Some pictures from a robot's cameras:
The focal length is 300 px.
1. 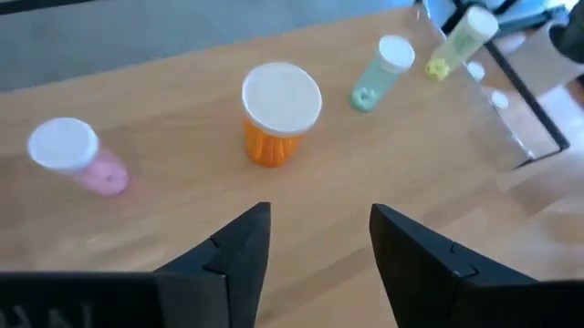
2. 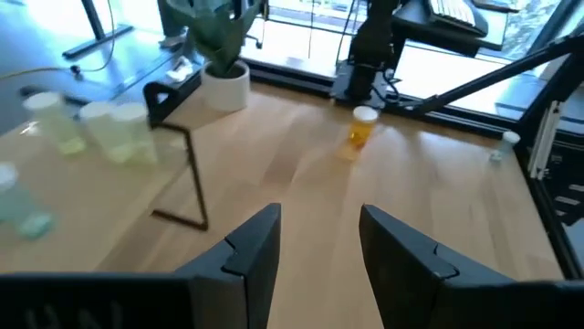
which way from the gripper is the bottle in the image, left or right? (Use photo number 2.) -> Left.
